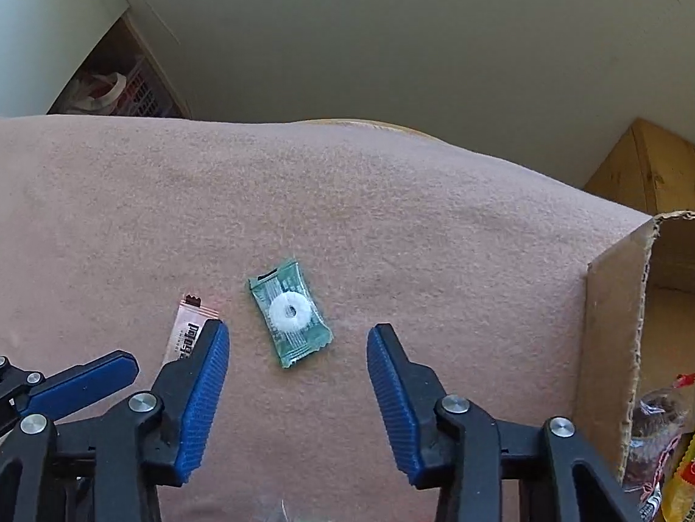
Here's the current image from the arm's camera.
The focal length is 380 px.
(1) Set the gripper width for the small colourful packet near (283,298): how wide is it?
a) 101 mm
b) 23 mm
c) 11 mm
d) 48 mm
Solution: b)
